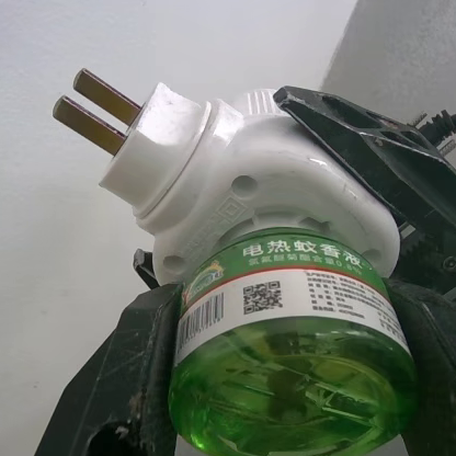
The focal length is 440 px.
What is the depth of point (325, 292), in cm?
6.8
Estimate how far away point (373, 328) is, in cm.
6.6
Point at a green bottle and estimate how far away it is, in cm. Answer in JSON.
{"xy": [293, 356], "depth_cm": 6.4}
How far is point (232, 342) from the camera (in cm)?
6.5
